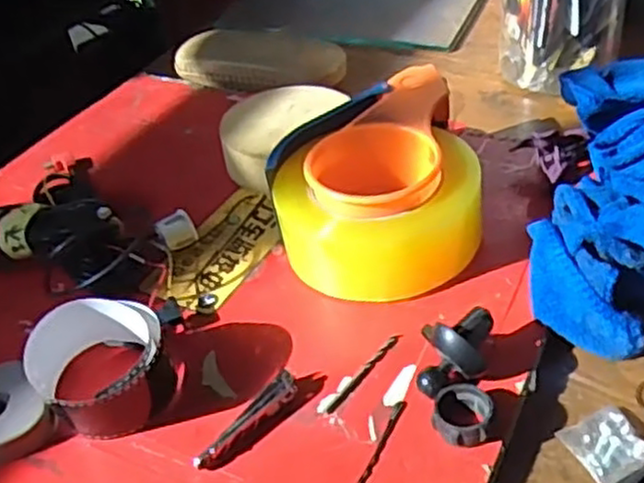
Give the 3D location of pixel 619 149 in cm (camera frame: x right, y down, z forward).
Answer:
(18.1, -5.6, 44.3)

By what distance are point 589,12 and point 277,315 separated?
34.7cm

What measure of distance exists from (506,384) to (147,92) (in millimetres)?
428

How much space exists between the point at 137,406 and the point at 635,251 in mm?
269

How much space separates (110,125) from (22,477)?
12.89 inches

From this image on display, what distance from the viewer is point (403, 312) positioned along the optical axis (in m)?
0.409

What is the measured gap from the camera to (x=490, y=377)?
36.3cm

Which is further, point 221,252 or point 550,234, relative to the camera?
point 221,252

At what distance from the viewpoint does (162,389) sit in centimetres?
38.0

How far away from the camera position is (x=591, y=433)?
34.4 cm

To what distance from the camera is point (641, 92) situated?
1.524 feet

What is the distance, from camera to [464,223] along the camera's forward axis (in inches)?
16.45

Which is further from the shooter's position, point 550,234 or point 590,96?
point 590,96

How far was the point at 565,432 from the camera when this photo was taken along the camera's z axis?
0.349 m

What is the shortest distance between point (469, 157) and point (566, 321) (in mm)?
113

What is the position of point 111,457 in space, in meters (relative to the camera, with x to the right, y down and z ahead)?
(-0.101, 0.104, 0.360)

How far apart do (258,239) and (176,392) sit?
0.125m

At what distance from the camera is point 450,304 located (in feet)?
1.343

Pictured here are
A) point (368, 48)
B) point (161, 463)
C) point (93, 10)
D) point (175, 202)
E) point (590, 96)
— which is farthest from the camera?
point (93, 10)

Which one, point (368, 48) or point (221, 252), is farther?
point (368, 48)

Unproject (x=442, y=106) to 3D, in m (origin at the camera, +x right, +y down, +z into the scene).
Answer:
(0.079, -0.088, 0.480)

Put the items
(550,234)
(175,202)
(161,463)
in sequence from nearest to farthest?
(161,463) → (550,234) → (175,202)

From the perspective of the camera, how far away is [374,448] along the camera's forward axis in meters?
0.344
